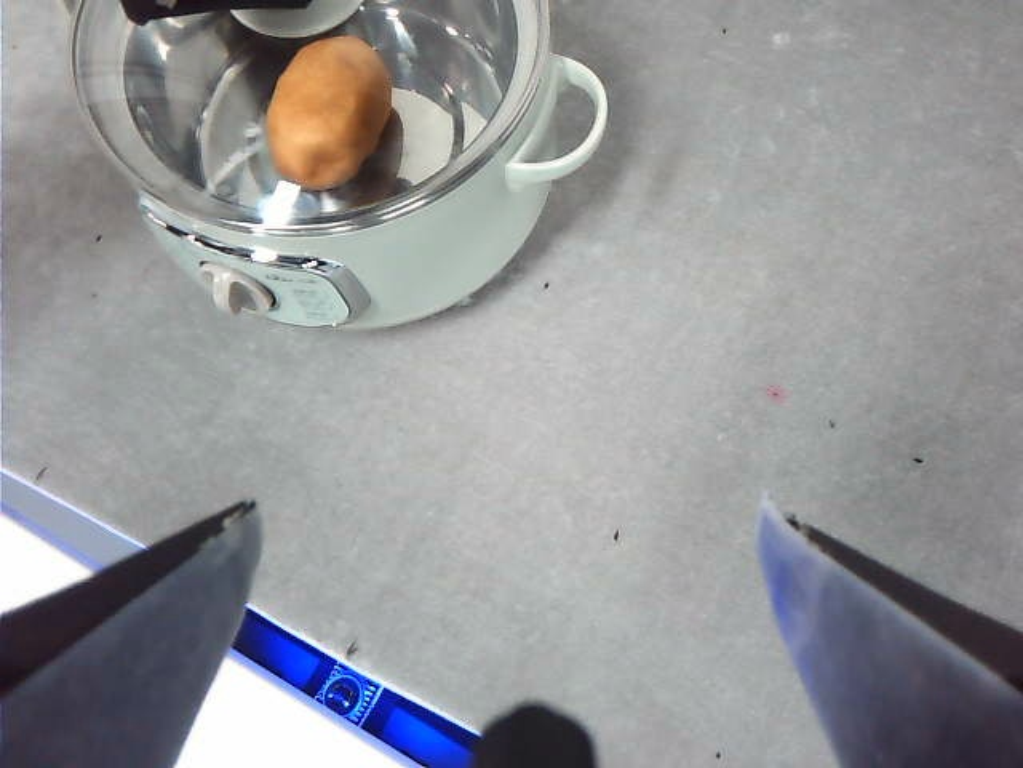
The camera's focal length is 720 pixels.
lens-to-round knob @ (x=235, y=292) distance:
37.6 cm
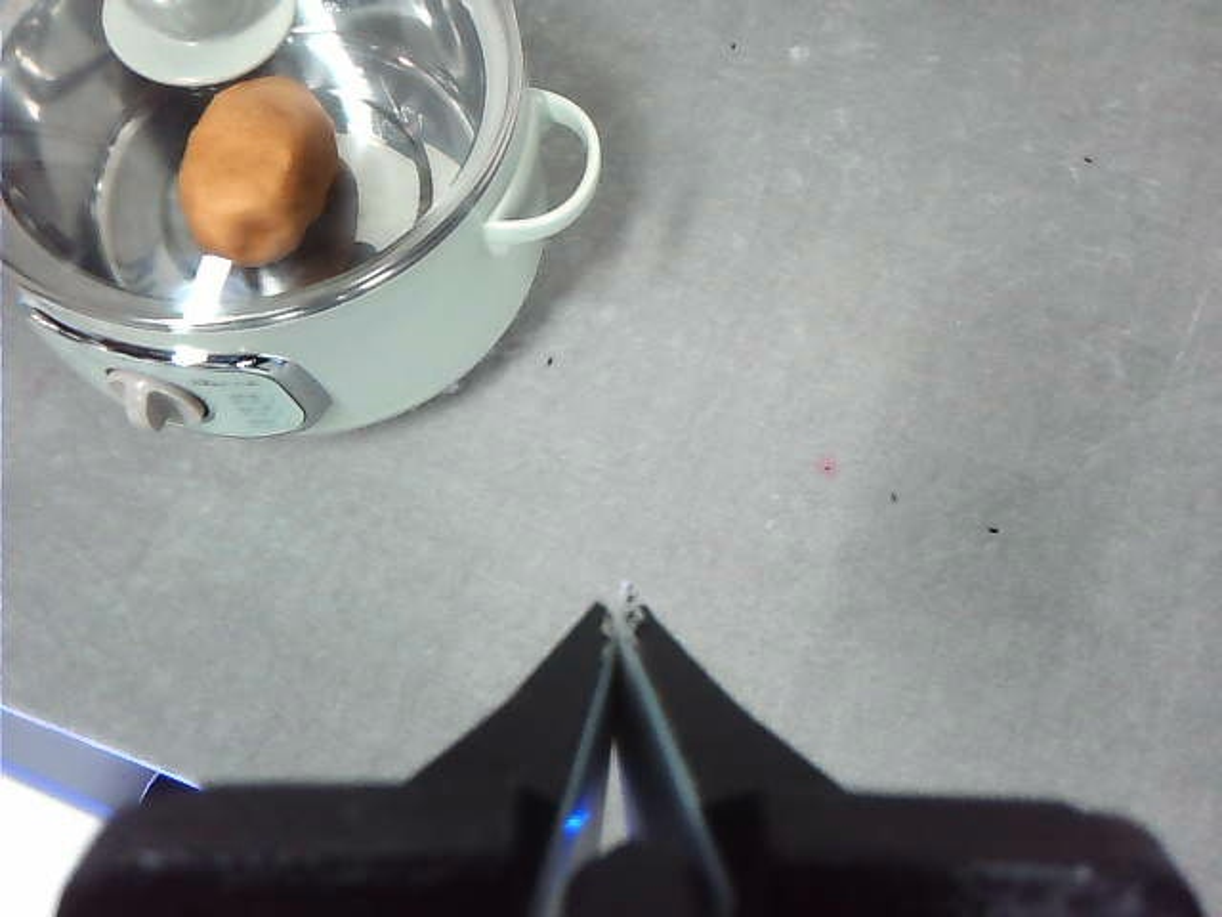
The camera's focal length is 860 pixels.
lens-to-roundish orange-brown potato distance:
37.2 cm
